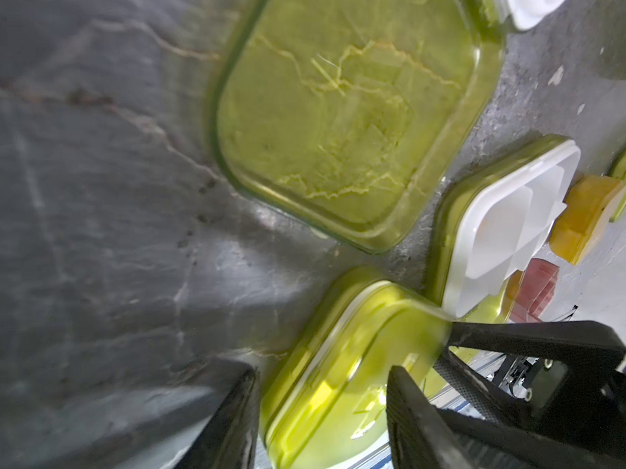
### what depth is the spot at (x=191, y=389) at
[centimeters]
It's 8.3 cm away.

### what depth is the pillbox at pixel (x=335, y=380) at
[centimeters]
It's 9.0 cm away.

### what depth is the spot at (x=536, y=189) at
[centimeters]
It's 12.7 cm away.

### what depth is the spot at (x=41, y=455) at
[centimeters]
It's 6.7 cm away.

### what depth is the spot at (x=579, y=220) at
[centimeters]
It's 20.9 cm away.

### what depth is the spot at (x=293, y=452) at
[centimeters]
It's 9.3 cm away.

